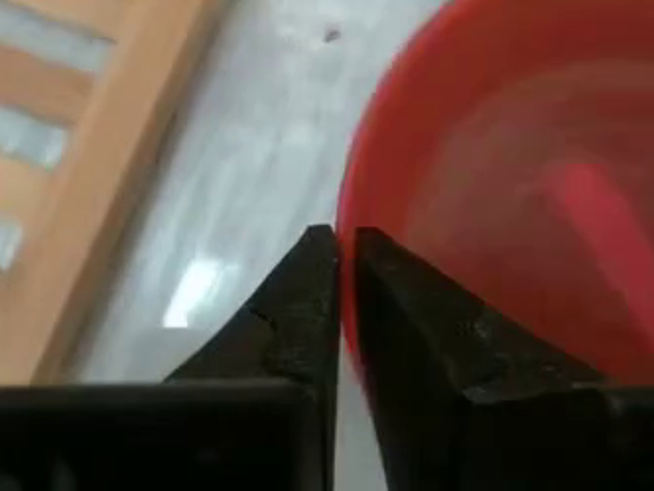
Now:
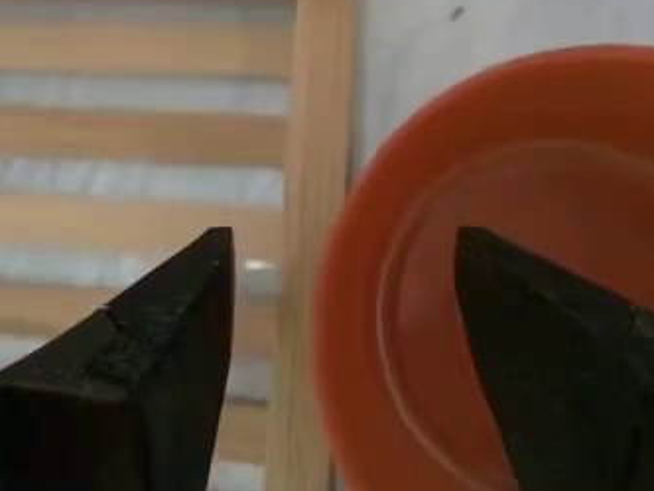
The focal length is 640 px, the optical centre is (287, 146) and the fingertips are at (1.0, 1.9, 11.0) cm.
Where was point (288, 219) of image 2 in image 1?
[52, 184]
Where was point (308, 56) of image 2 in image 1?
[141, 24]
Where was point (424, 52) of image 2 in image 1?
[282, 64]
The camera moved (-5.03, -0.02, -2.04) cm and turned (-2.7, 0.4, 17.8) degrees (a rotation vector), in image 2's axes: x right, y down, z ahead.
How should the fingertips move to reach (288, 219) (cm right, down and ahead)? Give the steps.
Match in image 1: (52, 184)
Lens distortion: small
Without the rotation = (52, 184) rotated by (2.7, -0.4, -17.8) degrees = (66, 225)
Parallax in x = 66 − 288 = -222 px
Pixels from centre = 66 − 287 = -221 px
Depth = (focal length × move right − pixels from centre × move ahead) ÷ parallax = (640 × (-5.03) − (-221) × (-2.04)) ÷ (-222) = (-3219.2 − 450.84) ÷ (-222) = -3670.04 ÷ (-222) = 16.5 cm
Right of the camera = (x − centre x) × depth ÷ focal length = (288 − 287) × 16.5 ÷ 640 = 0.0 cm
Down from the camera = (y − centre y) × depth ÷ focal length = (219 − 146) × 16.5 ÷ 640 = 1.9 cm
Offset = (right, down, depth) − fingertips = (0.0, 1.9, 16.5) − (1.0, 1.9, 11.0) = (-1.0, 0.0, 5.5) cm
Between the fingers? no
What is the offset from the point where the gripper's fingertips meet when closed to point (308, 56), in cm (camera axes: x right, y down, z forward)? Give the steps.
Match in image 1: (141, 24)
Lens distortion: small
Without the rotation = (141, 24) rotated by (2.7, -0.4, -17.8) degrees = (100, 45)
Parallax in x = 100 − 308 = -208 px
Pixels from centre = 100 − 287 = -187 px
Depth = (focal length × move right − pixels from centre × move ahead) ÷ parallax = (640 × (-5.03) − (-187) × (-2.04)) ÷ (-208) = (-3219.2 − 381.48) ÷ (-208) = -3600.68 ÷ (-208) = 17.3 cm
Right of the camera = (x − centre x) × depth ÷ focal length = (308 − 287) × 17.3 ÷ 640 = 0.6 cm
Down from the camera = (y − centre y) × depth ÷ focal length = (56 − 146) × 17.3 ÷ 640 = -2.4 cm
Offset = (right, down, depth) − fingertips = (0.6, -2.4, 17.3) − (1.0, 1.9, 11.0) = (-0.4, -4.3, 6.3) cm
Between the fingers? no
